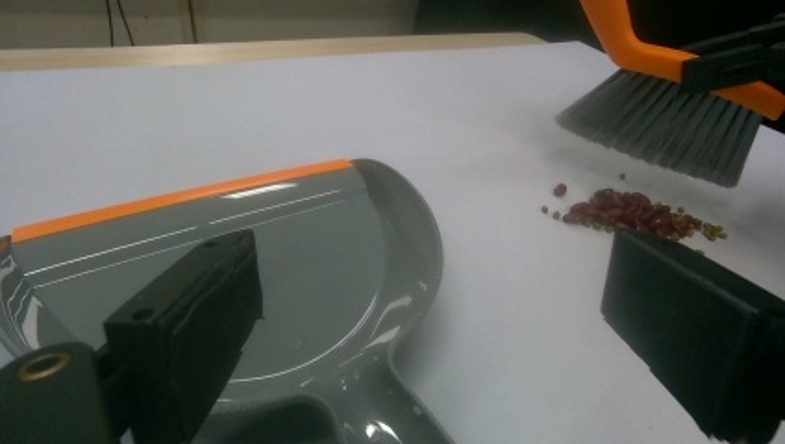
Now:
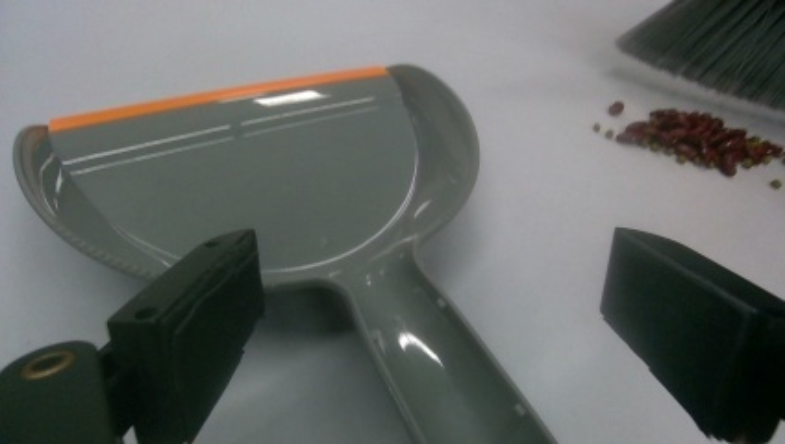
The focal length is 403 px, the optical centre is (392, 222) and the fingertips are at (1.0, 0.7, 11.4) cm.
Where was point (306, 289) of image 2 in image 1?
[282, 408]
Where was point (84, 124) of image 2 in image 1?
[49, 233]
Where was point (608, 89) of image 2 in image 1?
[551, 170]
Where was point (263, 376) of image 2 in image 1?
out of view
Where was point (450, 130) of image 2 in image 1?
[413, 221]
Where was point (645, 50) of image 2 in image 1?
[580, 126]
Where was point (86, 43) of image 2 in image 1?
[53, 145]
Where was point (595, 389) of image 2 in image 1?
out of view
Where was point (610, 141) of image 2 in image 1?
[557, 222]
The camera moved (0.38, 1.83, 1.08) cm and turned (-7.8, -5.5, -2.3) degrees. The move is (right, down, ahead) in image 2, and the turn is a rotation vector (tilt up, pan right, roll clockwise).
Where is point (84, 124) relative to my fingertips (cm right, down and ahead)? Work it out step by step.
Same point in image 1: (49, 233)
Lens distortion: small
With the camera's turn undone = (49, 233) rotated by (7.8, 5.5, 2.3) degrees = (110, 167)
Shift in y = 167 - 124 = 43 px
Pixels from centre = 167 - 222 = -55 px
Depth = (focal length * move down - pixels from centre * move ahead) / shift = (403 * 1.83 - (-55) * 1.08) / 43 = (737.49 - (-59.4)) / 43 = 796.89 / 43 = 18.5 cm
Right of the camera ≈ -14.3 cm
Down from the camera ≈ -4.5 cm
From the fingertips = (right, down, depth) - fingertips = (-14.3, -4.5, 18.5) - (1.0, 0.7, 11.4) = (-15.3, -5.2, 7.1) cm
Would closing now pinch that exact spot? no
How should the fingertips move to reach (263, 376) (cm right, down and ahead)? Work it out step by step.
Same point in image 1: out of view, so can't triangulate
Depth by eye ≈ 13.3 cm
Right of the camera = (x - centre x) * depth / focal length = (263 - 392) * 13.3 / 403 = -4.3 cm
Down from the camera = (y - centre y) * depth / focal length = (376 - 222) * 13.3 / 403 = 5.1 cm
From the fingertips = (right, down, depth) - fingertips = (-4.3, 5.1, 13.3) - (1.0, 0.7, 11.4) = (-5.3, 4.4, 1.9) cm
Would closing now pinch that exact spot? no
